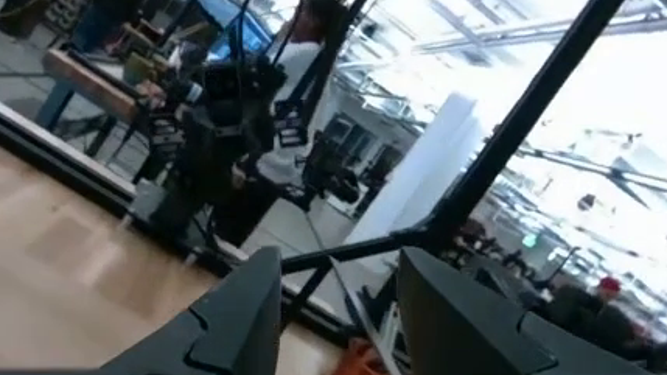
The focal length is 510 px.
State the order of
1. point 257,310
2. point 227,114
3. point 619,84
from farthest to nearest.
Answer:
point 619,84 → point 227,114 → point 257,310

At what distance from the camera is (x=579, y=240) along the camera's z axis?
13.273 ft

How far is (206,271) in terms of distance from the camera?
2.374 ft

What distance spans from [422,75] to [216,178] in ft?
12.69

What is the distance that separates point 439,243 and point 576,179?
3820 mm

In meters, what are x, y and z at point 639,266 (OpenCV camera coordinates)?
(2.272, 0.590, 3.874)

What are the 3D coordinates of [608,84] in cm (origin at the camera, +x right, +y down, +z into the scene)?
(191.4, -71.7, 361.5)

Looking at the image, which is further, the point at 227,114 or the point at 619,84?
the point at 619,84

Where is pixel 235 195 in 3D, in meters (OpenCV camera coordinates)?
(-0.132, 0.010, 0.665)

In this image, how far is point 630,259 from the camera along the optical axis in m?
3.91

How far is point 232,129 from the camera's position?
619mm

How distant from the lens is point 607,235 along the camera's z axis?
3.98 meters

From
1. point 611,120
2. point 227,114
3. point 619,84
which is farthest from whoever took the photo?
point 611,120

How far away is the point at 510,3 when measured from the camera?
3815 millimetres

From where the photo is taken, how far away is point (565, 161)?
4.18 metres

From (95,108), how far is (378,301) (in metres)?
1.30

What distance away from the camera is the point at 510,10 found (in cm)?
387.5

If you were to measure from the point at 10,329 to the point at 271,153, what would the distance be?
0.36 m

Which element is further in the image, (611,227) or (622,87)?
(611,227)

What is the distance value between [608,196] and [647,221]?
0.31 meters

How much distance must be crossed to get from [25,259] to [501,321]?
0.44 m

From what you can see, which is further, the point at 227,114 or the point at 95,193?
the point at 95,193

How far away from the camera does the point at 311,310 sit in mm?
826
